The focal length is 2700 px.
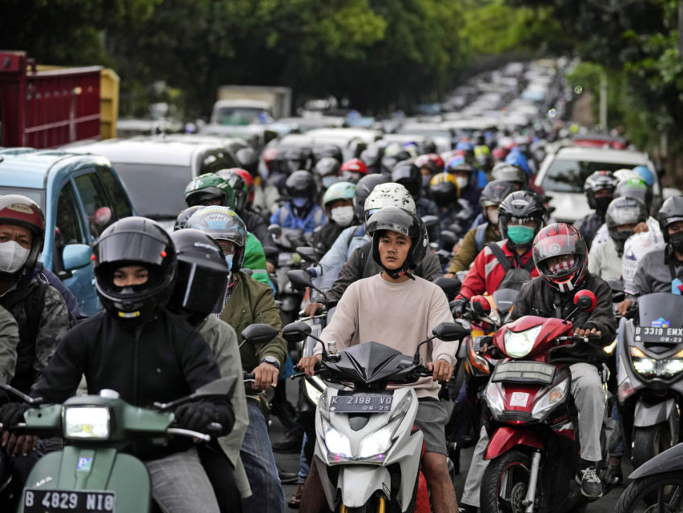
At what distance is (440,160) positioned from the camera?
3192 centimetres

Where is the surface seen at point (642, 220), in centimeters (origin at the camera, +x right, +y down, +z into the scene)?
(231, -27, 2065)

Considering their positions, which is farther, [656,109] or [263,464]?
[656,109]

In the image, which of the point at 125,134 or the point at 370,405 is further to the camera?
the point at 125,134

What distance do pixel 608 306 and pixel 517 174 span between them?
33.3 feet

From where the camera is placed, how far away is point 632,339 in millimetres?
15852

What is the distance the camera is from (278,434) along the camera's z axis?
19643 mm

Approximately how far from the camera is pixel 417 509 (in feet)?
39.2

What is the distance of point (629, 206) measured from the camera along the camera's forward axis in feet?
67.6

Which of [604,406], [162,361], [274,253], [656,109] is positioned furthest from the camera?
[656,109]

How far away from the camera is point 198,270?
381 inches

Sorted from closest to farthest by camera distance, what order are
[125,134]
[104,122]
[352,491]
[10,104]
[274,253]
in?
1. [352,491]
2. [274,253]
3. [10,104]
4. [104,122]
5. [125,134]

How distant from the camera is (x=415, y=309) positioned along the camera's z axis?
504 inches

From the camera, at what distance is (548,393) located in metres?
13.4

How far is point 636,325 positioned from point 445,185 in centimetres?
1066

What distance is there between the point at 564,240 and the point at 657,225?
20.6 ft

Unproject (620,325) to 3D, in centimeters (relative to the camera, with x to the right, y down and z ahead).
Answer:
(170, 42, 1645)

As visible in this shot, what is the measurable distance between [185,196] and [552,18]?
2042 inches

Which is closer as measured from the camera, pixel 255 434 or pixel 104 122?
pixel 255 434

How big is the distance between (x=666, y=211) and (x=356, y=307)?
14.5ft

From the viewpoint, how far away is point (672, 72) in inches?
1951

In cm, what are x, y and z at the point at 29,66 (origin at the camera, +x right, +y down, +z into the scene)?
(-374, -227, 3230)

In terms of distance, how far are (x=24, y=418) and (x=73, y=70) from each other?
94.0 ft
